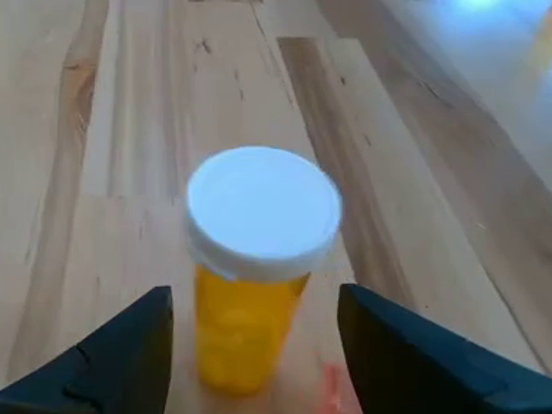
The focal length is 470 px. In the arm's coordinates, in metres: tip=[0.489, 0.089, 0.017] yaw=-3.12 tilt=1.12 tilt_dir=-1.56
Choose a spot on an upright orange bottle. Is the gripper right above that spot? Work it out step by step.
Upright orange bottle: pixel (253, 265)
Spot straight below the gripper: (265, 302)
Offset right in the picture ≈ -0.006 m
Offset up in the picture ≈ -0.017 m (as if seen from straight overhead; perspective puts the point's pixel above the landing spot)
Picture right, in the arm's axes = (cos(yaw), sin(yaw)) = (cos(-3.12), sin(-3.12)) = (-1.000, -0.022)
Picture up, in the arm's axes = (-sin(yaw), cos(yaw)) = (0.022, -1.000)
Move = offset right × picture right + offset up × picture up = -0.006 × (-1.000, -0.022) + (-0.017) × (0.022, -1.000) = (0.006, 0.017) m
Target = tip + move = (0.489, 0.089) + (0.006, 0.017) = (0.495, 0.106) m
Distance to move = √(0.006² + 0.017²) = 0.018 m
Lined up (within 0.02 m)? 0.018 < 0.02, so yes
